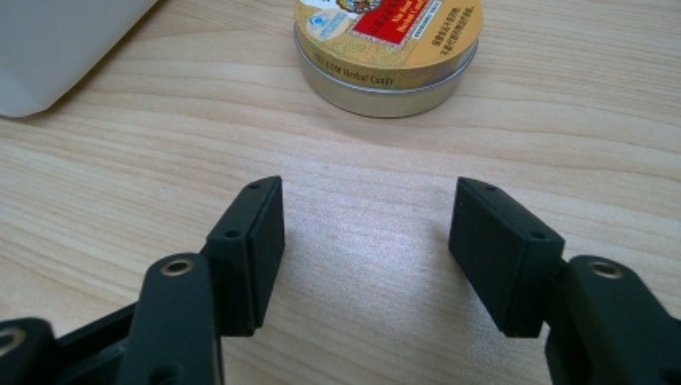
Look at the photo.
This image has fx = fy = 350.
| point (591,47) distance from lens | 15 cm |
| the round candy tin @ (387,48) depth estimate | 12 cm |
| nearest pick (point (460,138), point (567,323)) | point (567,323) |
